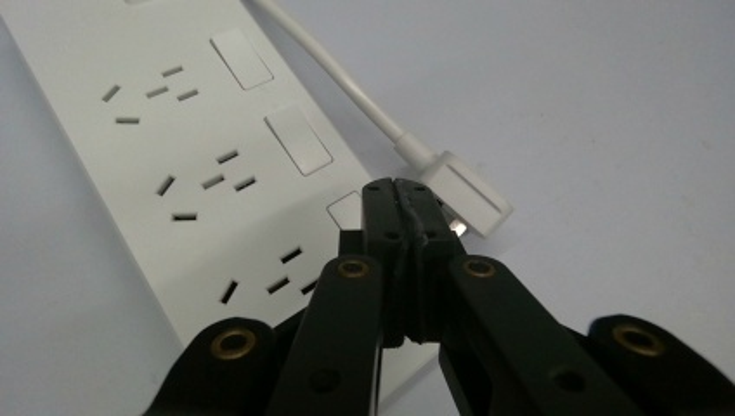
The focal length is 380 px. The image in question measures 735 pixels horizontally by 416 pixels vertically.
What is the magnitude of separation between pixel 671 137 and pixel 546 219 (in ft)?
0.370

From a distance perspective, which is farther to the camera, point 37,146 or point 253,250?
point 37,146

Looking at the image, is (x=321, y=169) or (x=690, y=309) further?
(x=690, y=309)

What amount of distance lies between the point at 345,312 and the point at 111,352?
11.5 centimetres

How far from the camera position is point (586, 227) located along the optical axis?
18.5cm

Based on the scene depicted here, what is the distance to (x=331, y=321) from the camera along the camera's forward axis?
60 mm

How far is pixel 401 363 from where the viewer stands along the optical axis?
0.114 m

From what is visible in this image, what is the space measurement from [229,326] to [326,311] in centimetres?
1.6

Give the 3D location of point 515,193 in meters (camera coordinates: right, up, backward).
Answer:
(0.073, 0.007, -0.185)

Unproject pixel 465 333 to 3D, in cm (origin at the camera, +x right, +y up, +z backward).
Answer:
(1.8, -2.3, -6.8)

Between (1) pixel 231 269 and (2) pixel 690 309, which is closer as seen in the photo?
(1) pixel 231 269

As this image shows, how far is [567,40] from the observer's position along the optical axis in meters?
0.234

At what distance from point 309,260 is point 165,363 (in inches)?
2.50

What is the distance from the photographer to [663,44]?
25.3 cm

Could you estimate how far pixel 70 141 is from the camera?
0.429 feet

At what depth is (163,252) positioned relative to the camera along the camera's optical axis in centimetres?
12.3

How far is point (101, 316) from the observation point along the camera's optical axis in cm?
13.4

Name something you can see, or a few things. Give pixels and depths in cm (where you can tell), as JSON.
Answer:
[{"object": "white plug", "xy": [468, 193], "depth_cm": 14.1}, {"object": "white power strip", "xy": [186, 146], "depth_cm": 13.7}, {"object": "white cord", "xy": [335, 73]}]
